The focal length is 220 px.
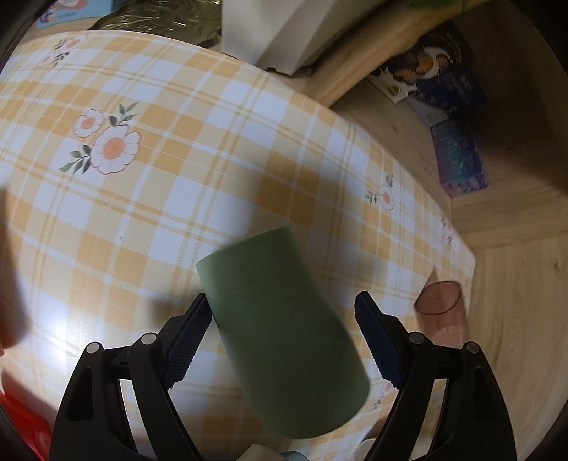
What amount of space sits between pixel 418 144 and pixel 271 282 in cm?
44.3

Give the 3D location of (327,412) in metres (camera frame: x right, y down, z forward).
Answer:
(0.021, 0.082, 0.075)

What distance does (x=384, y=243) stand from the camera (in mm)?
210

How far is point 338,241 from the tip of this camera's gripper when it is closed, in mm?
75

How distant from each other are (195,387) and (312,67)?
342 mm

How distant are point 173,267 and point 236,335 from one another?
6.0cm

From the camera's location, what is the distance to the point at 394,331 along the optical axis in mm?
76

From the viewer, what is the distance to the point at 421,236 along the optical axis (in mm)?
255

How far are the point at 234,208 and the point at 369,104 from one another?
302 millimetres

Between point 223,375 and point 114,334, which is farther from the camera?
point 223,375

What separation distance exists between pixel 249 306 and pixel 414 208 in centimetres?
26.5

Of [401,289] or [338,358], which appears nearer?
[338,358]

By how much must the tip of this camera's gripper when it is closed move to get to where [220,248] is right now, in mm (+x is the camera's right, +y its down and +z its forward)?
(-39, -27, 3)

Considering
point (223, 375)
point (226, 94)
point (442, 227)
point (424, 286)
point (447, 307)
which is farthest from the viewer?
point (442, 227)

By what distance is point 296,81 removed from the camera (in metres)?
0.213

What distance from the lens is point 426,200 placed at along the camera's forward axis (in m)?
0.281

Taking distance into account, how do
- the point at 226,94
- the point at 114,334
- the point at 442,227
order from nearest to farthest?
the point at 114,334 → the point at 226,94 → the point at 442,227

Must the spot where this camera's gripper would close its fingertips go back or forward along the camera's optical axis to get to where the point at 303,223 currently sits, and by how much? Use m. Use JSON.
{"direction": "forward", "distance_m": 0.035}

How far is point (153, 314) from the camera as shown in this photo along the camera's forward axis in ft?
0.353

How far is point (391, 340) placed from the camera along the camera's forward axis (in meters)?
0.071

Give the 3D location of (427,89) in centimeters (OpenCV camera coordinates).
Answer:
(32.2, -32.6, 32.1)

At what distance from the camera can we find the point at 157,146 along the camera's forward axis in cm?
12.1

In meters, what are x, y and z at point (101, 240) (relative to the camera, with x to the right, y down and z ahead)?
(-0.109, 0.003, 0.098)

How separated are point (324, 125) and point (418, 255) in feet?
0.651

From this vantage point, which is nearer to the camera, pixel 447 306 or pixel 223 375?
pixel 223 375

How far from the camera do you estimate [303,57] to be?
17.5 centimetres

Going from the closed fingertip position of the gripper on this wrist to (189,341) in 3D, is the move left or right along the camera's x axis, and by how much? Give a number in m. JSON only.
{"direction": "left", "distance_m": 0.041}
